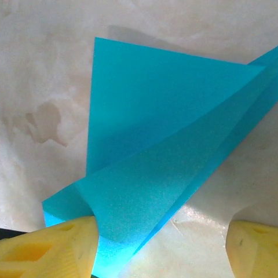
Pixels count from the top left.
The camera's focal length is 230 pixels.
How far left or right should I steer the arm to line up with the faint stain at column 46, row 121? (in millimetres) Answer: For the faint stain at column 46, row 121: 78 mm to the left.
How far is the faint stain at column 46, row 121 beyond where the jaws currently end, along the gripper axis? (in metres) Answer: Roughly 0.068 m ahead of the tips.
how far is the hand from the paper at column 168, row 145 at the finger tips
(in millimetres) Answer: 36 mm.
